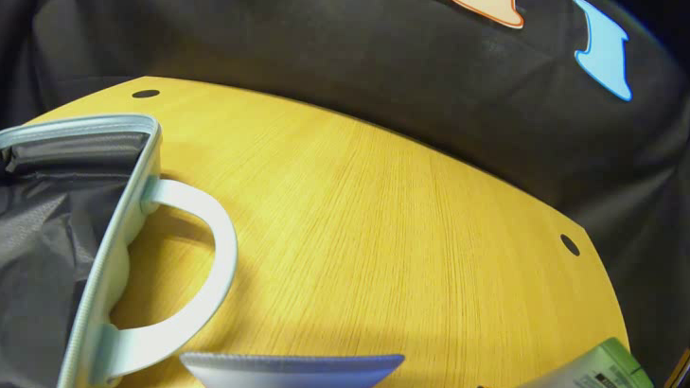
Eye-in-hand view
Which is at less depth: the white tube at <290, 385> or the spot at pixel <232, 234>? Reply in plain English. It's the white tube at <290, 385>.
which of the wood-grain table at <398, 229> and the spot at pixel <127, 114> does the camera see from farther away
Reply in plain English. The wood-grain table at <398, 229>, I'd say.
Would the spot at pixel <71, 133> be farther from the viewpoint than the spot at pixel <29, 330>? yes
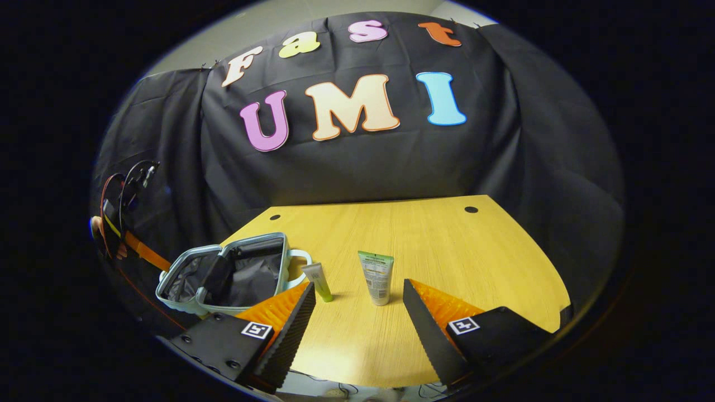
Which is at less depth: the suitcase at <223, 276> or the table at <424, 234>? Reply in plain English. It's the suitcase.
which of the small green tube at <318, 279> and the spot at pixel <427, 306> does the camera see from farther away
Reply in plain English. The small green tube at <318, 279>, I'd say.
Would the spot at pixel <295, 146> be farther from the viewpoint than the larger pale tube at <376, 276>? yes
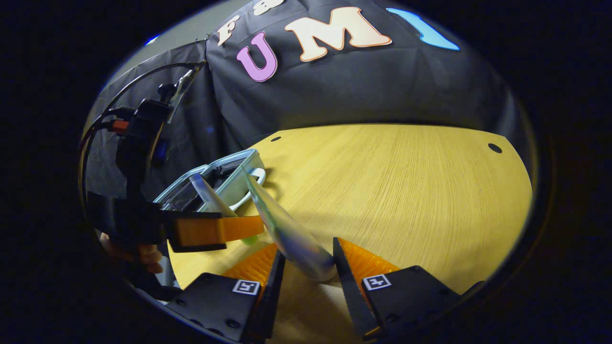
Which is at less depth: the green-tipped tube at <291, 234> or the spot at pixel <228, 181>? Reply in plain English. It's the green-tipped tube at <291, 234>.
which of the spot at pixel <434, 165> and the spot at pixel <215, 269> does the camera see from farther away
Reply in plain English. The spot at pixel <434, 165>, I'd say.
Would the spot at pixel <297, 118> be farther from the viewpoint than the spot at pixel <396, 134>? yes
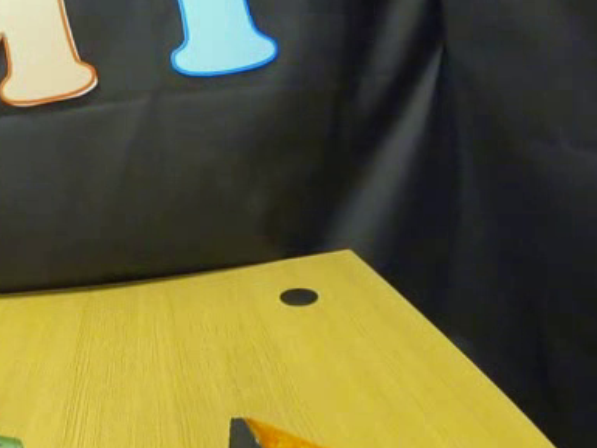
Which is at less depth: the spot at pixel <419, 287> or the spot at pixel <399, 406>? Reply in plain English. It's the spot at pixel <399, 406>.
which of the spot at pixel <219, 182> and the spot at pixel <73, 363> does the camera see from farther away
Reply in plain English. The spot at pixel <219, 182>, I'd say.
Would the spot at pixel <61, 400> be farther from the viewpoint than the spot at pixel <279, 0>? no
